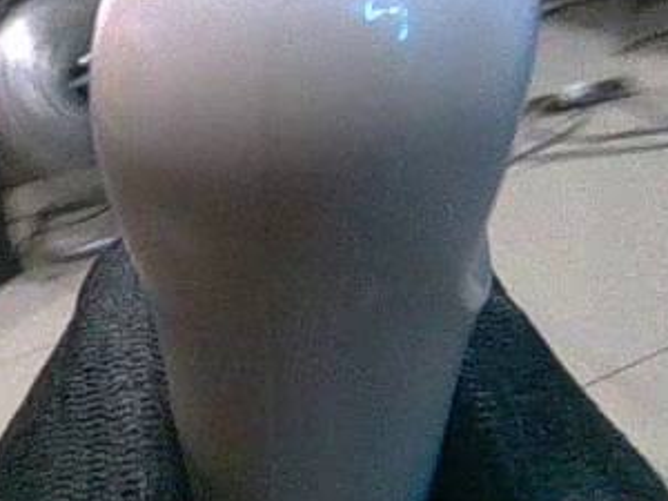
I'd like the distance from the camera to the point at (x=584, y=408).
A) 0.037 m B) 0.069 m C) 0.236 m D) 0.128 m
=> B) 0.069 m
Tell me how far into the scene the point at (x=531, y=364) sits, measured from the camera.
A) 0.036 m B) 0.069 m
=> B) 0.069 m
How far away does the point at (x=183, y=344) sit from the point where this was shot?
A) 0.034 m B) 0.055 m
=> B) 0.055 m
